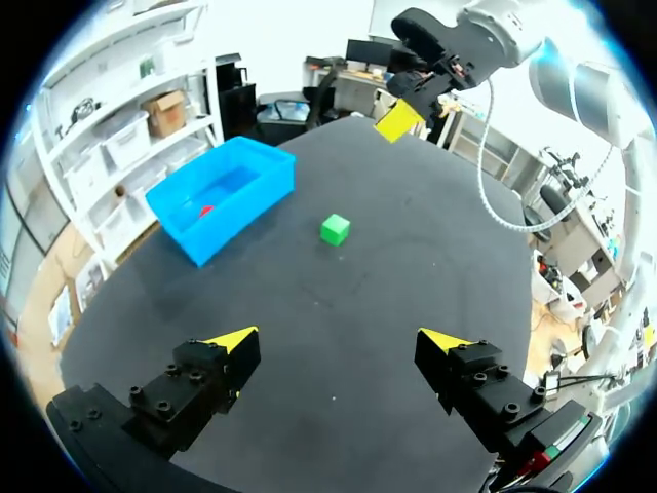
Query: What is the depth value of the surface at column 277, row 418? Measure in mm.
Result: 174
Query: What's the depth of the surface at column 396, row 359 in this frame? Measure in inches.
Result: 9.1
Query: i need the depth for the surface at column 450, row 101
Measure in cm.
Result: 165.9
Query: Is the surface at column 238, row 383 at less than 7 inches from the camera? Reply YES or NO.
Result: YES
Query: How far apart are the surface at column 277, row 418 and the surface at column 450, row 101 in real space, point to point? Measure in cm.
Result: 263.3
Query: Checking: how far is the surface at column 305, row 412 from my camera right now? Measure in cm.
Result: 18.3
